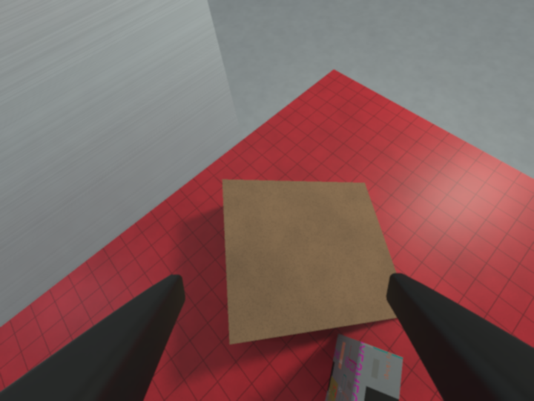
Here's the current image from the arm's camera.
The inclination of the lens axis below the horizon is 64°.
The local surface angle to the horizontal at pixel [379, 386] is 0°.
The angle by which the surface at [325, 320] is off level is 18°.
